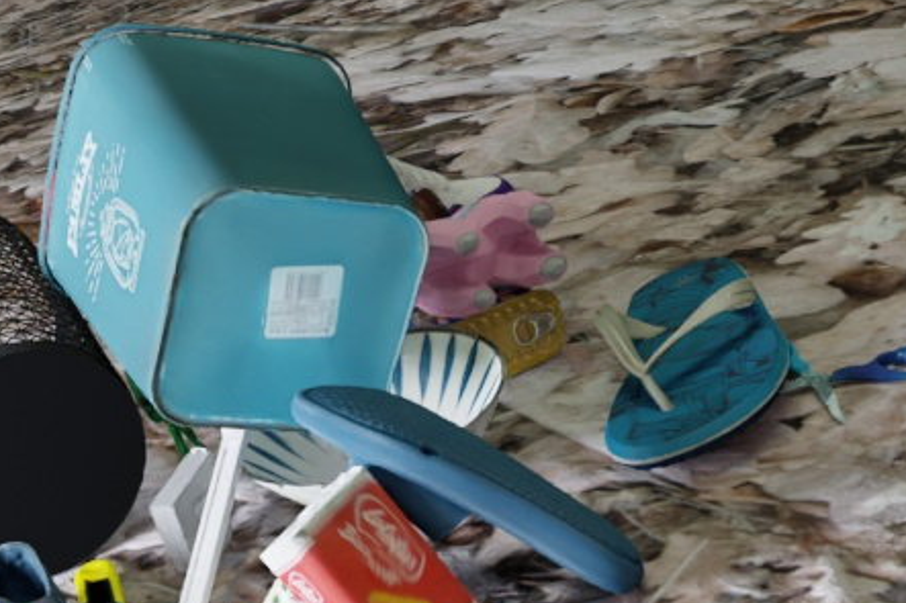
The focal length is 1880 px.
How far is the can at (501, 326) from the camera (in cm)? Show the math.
Edges: (456, 332), (552, 291)
Real size across the line of sight: about 7.4 cm
Apparent size = sqrt((552 - 456)^2 + (332 - 291)^2) = 104 px
Depth = focal length * real size / apparent size = 1880 * 7.4 / 104 = 133.8 cm
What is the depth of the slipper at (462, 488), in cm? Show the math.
Edges: (303, 391), (621, 594)
Real size across the line of sight: about 20.5 cm
Apparent size = sqrt((621 - 303)^2 + (594 - 391)^2) = 377 px
Depth = focal length * real size / apparent size = 1880 * 20.5 / 377 = 102.2 cm
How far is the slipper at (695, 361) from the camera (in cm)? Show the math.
Edges: (695, 260), (695, 452)
Real size across the line of sight: about 12.4 cm
Apparent size = 452 - 260 = 192 px
Depth = focal length * real size / apparent size = 1880 * 12.4 / 192 = 121.4 cm
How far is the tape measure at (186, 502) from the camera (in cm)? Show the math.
Edges: (204, 447), (170, 564)
Real size across the line of sight: about 7.7 cm
Apparent size = sqrt((204 - 170)^2 + (564 - 447)^2) = 122 px
Depth = focal length * real size / apparent size = 1880 * 7.7 / 122 = 118.7 cm
